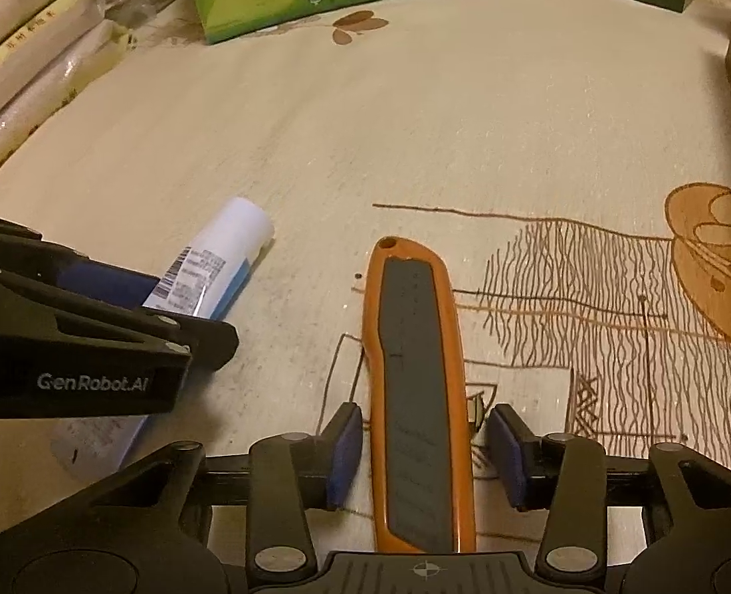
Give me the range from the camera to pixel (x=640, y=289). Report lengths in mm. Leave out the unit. 184
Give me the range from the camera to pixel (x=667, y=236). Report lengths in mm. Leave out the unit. 198
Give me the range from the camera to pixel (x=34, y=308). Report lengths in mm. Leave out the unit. 101
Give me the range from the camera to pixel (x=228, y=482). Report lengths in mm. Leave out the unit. 88
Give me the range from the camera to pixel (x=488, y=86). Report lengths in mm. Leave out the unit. 304
